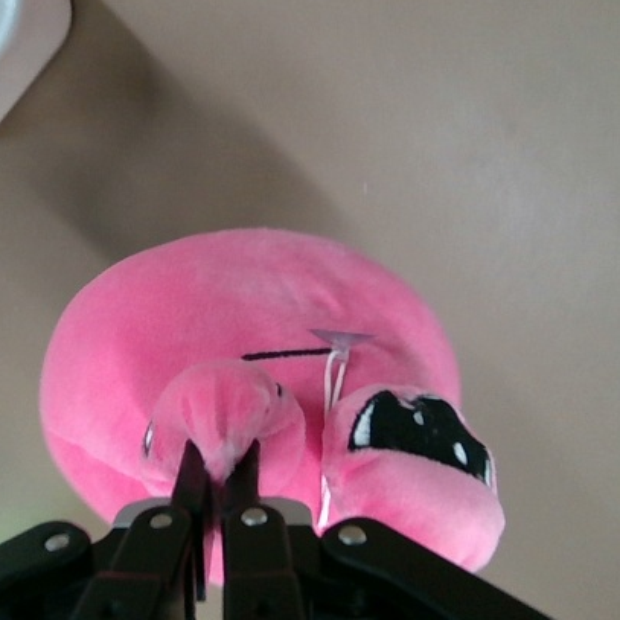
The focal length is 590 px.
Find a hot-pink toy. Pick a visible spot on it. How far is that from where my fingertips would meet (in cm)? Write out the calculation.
Where the fingertips would meet: pixel (222, 471), depth ≈ 16.4 cm
Hot-pink toy: pixel (221, 338), depth ≈ 18.9 cm
Forward = object depth - fingertip depth = 18.9 - 16.4 = 2.5 cm
Right of the fingertips ≈ -0.2 cm
Down from the fingertips ≈ -3.3 cm
Straight-line distance = sqrt(forward^2 + right^2 + down^2) = sqrt(2.5^2 + (-0.2)^2 + (-3.3)^2) = 4.1 cm
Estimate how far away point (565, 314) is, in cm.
50.8
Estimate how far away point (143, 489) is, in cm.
17.8
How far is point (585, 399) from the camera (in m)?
0.524
